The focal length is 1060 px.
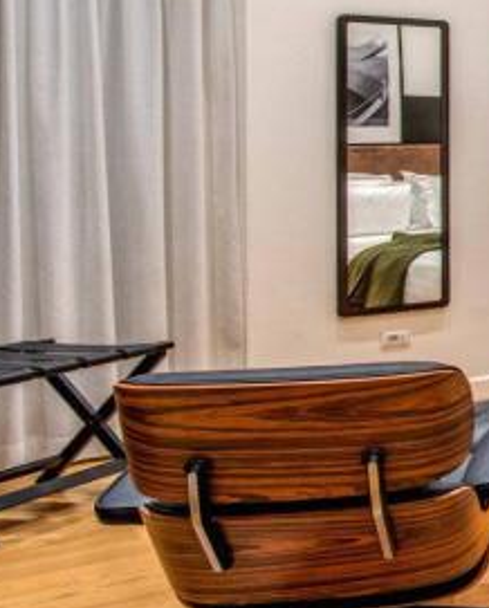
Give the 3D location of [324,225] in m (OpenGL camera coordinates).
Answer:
(0.35, 0.35, -4.64)

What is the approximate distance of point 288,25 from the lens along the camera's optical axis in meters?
4.42

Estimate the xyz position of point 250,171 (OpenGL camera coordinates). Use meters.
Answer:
(0.02, 0.56, -4.44)

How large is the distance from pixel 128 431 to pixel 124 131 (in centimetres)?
222

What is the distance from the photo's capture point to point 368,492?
2234 millimetres

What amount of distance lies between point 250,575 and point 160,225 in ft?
7.29

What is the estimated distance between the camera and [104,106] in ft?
13.8

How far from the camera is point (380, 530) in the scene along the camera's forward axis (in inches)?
89.2

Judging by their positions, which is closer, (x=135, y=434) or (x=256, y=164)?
(x=135, y=434)

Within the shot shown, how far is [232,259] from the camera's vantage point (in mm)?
4497

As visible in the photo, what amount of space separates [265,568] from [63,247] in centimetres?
212

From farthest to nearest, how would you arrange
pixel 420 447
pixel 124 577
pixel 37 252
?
pixel 37 252
pixel 124 577
pixel 420 447

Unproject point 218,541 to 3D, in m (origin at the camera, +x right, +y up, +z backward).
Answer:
(-0.05, -0.48, -2.27)

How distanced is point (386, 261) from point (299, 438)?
271 centimetres

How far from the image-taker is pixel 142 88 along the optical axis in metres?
4.23

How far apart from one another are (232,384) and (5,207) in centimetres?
214

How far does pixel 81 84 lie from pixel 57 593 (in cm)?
195

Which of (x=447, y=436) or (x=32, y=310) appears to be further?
(x=32, y=310)

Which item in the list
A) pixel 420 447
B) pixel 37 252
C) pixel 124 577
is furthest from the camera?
pixel 37 252

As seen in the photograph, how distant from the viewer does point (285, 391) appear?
7.03 feet

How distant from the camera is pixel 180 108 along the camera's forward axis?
4.32 metres

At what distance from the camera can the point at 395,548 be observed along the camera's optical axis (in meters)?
2.31

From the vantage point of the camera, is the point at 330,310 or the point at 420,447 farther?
the point at 330,310
